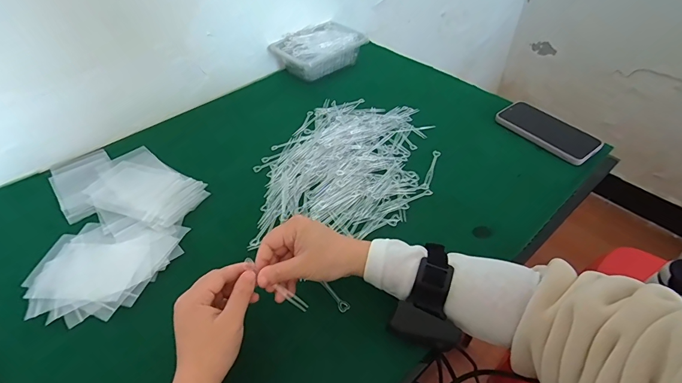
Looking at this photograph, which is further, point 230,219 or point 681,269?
point 681,269

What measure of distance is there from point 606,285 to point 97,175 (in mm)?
673

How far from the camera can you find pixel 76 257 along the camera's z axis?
1.565 feet

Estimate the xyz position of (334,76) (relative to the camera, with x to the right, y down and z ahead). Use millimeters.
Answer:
(-13, -234, 760)

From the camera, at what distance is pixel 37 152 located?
617 mm

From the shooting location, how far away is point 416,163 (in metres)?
0.578

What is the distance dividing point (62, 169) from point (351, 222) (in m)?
0.474

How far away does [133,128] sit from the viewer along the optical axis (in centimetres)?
67.8

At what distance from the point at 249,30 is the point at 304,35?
10.9 cm

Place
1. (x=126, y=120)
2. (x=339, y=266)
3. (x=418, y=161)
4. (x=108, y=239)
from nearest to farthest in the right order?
(x=339, y=266), (x=108, y=239), (x=418, y=161), (x=126, y=120)

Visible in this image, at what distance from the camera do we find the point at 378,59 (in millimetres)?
788

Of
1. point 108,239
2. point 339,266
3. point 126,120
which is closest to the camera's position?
point 339,266

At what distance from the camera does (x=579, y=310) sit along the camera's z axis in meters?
0.305

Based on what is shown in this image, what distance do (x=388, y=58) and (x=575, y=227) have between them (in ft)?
3.224

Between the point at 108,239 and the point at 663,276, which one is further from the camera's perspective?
the point at 663,276

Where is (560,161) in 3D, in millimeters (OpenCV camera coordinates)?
(340, -47, 572)

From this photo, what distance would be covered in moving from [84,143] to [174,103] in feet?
0.538

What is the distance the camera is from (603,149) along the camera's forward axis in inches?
22.82

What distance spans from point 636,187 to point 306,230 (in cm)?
146.5

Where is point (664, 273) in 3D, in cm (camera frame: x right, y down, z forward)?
(54.5, 13.7, 61.6)

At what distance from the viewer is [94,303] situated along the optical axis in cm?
43.2

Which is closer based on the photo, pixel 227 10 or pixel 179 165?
pixel 179 165

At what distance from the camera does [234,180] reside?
22.41 inches
